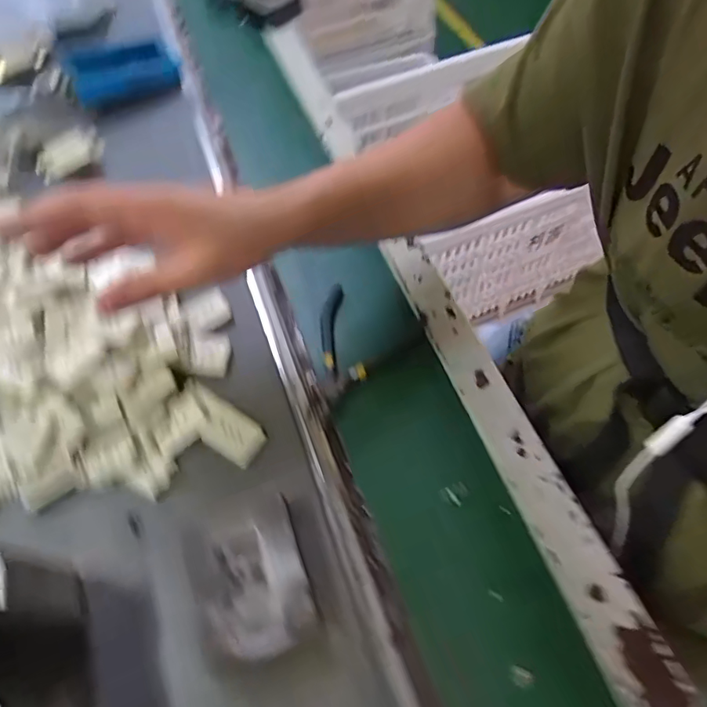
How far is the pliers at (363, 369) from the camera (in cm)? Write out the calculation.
Edge pixels: (334, 284), (334, 412)
Physical size across the view: about 10.9 cm
Size in the image = 412 - 284 = 128 px
Focal length: about 510 px
Depth = focal length * physical size / size in the image = 510 * 10.9 / 128 = 43.4 cm
